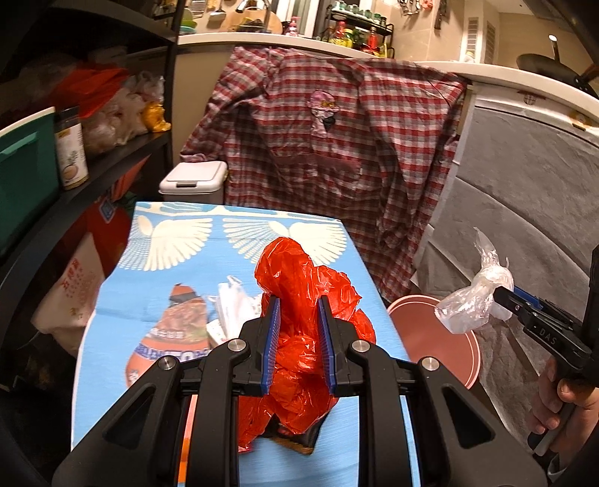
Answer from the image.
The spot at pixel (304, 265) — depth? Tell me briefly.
0.132 meters.
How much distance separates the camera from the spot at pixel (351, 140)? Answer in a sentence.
That's 0.640 meters.
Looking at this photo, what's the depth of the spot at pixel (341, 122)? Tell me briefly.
Approximately 0.616 meters.
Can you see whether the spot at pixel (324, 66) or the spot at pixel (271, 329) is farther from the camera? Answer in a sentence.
It would be the spot at pixel (324, 66).
